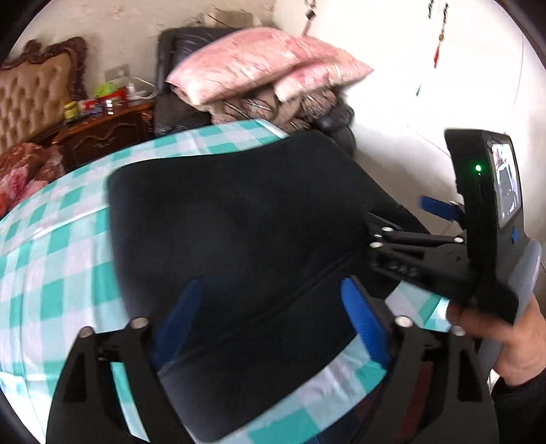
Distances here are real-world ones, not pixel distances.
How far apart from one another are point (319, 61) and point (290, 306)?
91.5 centimetres

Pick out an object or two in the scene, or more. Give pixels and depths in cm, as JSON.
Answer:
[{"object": "dark pants", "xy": [239, 222], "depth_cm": 18.3}]

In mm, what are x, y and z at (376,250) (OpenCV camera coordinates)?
(77, 20, 144)

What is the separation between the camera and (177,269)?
14.8 centimetres

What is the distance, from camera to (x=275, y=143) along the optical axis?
26.3 cm

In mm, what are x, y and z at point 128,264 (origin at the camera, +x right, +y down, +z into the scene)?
(-123, 34, 147)

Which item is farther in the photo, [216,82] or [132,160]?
[216,82]

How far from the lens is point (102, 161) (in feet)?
1.17

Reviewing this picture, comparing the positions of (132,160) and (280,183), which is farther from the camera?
(132,160)

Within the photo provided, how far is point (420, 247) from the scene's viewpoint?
121 mm

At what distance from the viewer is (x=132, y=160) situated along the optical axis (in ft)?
1.17

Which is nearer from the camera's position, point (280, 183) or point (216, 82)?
point (280, 183)

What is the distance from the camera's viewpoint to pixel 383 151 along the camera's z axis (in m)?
0.88

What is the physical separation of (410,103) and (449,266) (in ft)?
3.03

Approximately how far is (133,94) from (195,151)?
0.95m

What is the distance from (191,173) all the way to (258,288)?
143mm

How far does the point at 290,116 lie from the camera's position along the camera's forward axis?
0.77 metres

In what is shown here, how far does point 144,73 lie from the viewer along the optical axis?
904 mm
